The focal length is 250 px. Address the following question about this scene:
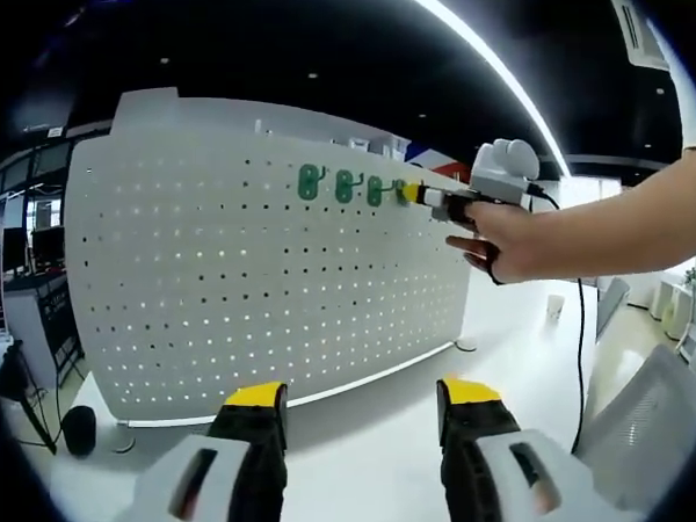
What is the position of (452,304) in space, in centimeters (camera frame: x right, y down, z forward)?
(23.0, 9.5, 49.8)

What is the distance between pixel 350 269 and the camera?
0.340 metres

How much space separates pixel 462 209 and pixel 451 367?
1.088 feet

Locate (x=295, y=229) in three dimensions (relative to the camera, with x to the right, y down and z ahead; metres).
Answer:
(-0.064, -0.038, 0.290)

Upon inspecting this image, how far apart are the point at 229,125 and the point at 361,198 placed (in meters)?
2.726

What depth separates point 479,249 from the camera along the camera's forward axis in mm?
281

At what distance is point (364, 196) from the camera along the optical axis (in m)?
0.336

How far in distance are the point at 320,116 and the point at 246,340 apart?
317.1cm

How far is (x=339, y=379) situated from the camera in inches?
14.09

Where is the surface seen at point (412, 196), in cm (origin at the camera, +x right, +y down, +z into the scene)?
(8.9, -9.1, 32.7)

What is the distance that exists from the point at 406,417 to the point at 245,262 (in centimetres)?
30.2

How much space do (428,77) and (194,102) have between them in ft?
8.581

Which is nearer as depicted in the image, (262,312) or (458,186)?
(262,312)

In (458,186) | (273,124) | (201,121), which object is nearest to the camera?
(458,186)

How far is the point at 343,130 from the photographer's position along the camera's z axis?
2957 millimetres

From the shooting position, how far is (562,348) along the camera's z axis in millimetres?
424

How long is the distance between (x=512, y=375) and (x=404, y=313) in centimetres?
26.7

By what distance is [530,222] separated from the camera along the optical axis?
0.188 metres

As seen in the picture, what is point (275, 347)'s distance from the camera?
11.62 inches

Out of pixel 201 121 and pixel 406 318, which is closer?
pixel 406 318

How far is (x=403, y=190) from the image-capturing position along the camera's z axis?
371 millimetres

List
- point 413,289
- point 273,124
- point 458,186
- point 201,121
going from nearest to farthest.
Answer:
1. point 413,289
2. point 458,186
3. point 201,121
4. point 273,124
